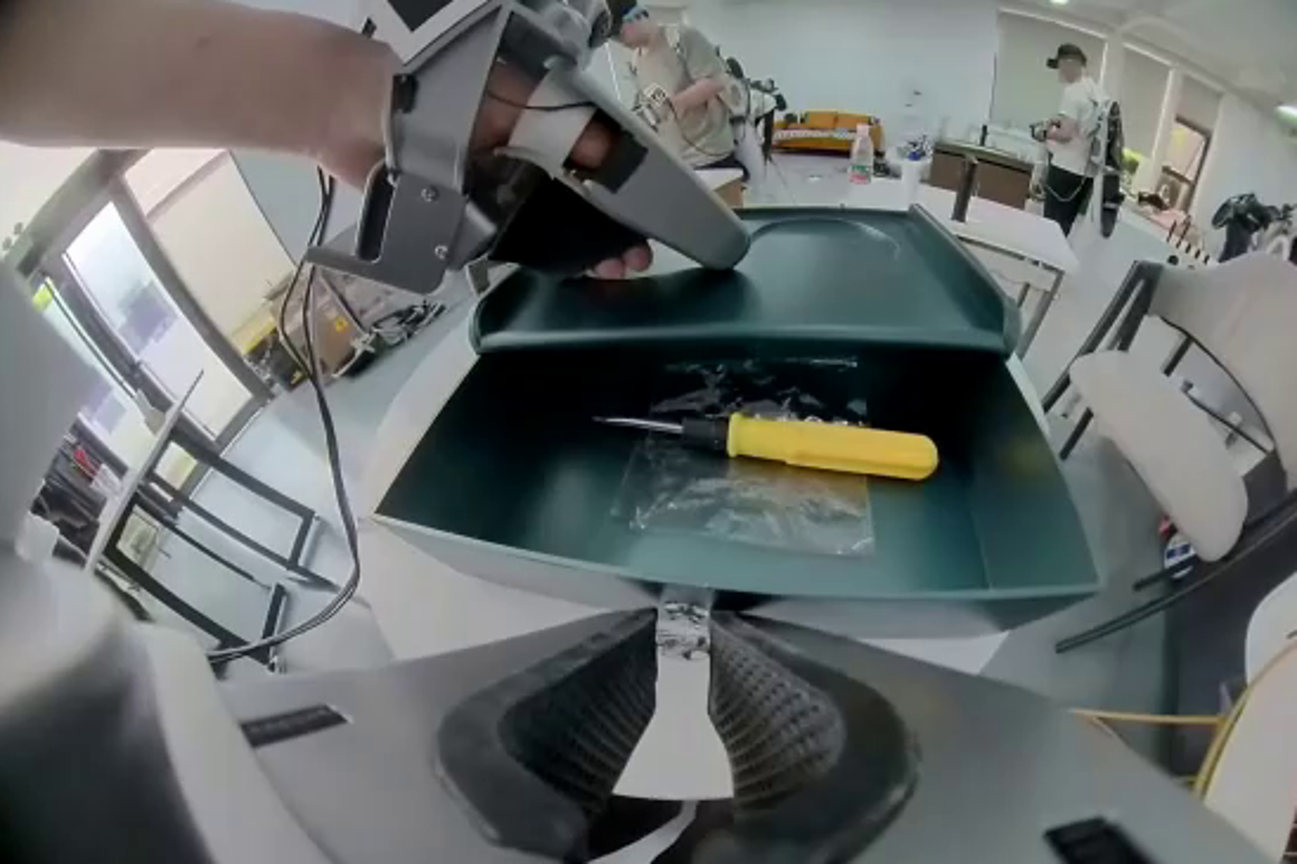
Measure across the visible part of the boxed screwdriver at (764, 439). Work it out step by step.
Actual span ~ 17.2 cm
Edge pixels: (599, 422), (936, 458)
Apparent span = sqrt((936 - 599)**2 + (458 - 422)**2) = 339 px
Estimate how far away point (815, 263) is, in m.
0.159
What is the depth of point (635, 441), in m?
0.186
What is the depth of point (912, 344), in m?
0.120
